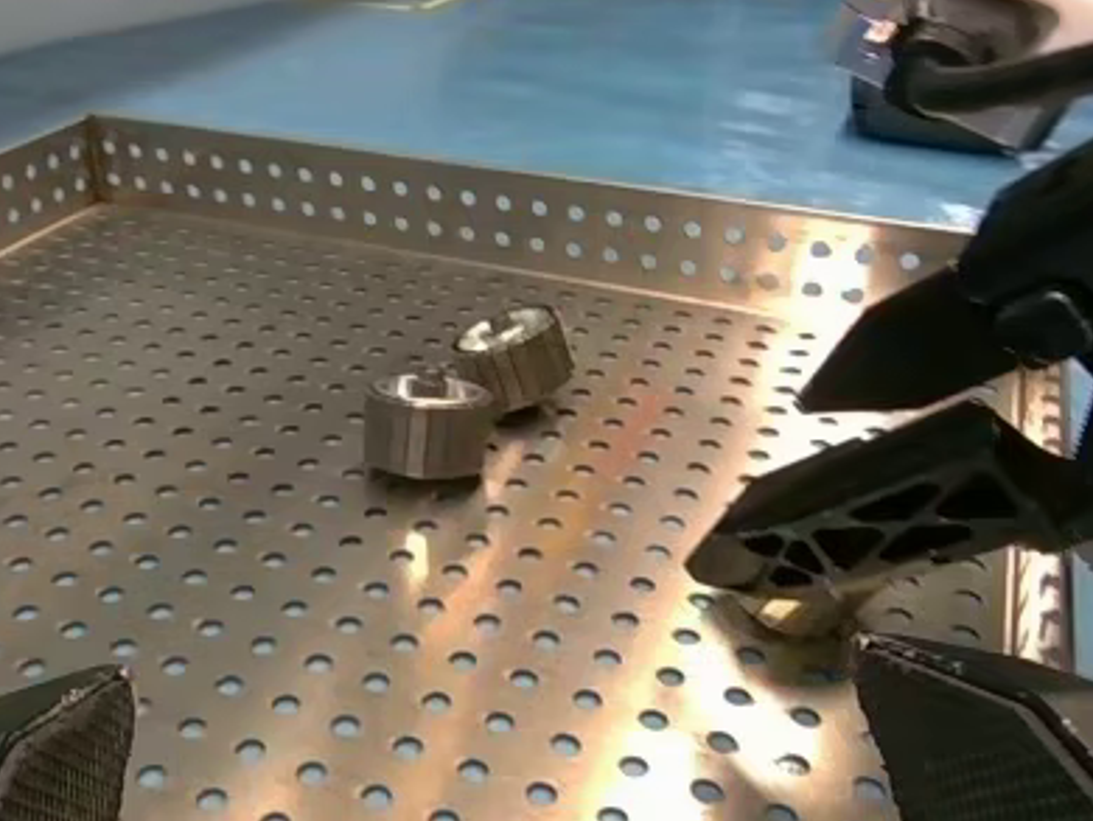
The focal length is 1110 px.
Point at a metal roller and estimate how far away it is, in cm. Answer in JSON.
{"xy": [427, 418], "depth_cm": 29.2}
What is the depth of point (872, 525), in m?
0.210
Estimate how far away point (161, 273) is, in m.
0.414
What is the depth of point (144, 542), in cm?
27.8
